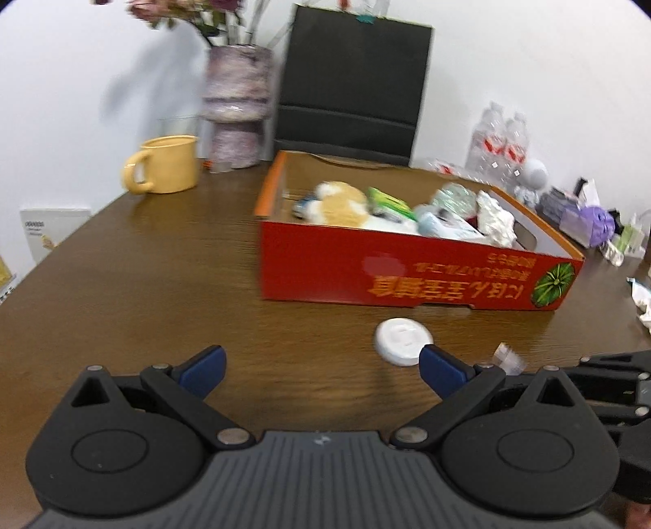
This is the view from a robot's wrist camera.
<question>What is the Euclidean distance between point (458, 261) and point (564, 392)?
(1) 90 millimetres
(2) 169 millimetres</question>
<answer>2</answer>
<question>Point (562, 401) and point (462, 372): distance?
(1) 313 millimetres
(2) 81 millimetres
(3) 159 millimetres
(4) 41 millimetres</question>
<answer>4</answer>
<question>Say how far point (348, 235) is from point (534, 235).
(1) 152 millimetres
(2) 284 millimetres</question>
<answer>2</answer>
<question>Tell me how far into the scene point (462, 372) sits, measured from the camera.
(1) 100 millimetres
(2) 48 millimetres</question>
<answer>1</answer>
